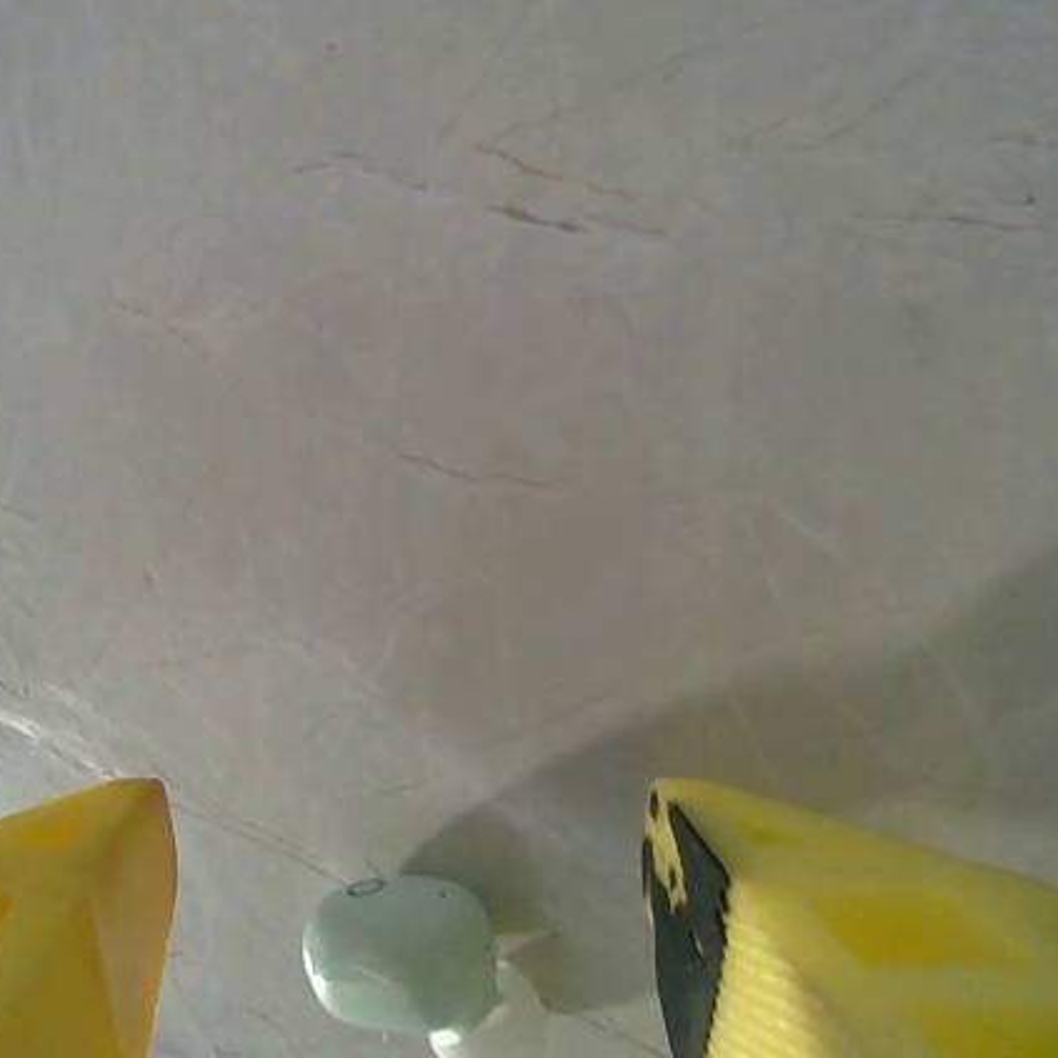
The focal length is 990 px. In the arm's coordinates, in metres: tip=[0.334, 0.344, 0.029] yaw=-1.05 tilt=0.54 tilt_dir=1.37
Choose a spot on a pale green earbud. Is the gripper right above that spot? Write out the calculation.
Pale green earbud: pixel (403, 954)
Going straight down, the gripper lands at: (468, 764)
Error right in the image ≈ -0.002 m
Error up in the image ≈ -0.015 m
Image right, in the arm's axes = (cos(yaw), sin(yaw)) = (cos(-1.05), sin(-1.05)) = (0.498, -0.867)
Image up, in the arm's axes = (-sin(yaw), cos(yaw)) = (0.867, 0.498)
Move = error right × image right + error up × image up = -0.002 × (0.498, -0.867) + (-0.015) × (0.867, 0.498) = (-0.014, -0.006) m
Target = tip + move = (0.334, 0.344) + (-0.014, -0.006) = (0.320, 0.338) m
Length of the move = √((-0.014)² + (-0.006)²) = 0.015 m
Lined up (within 0.02 m)? 0.015 < 0.02, so yes
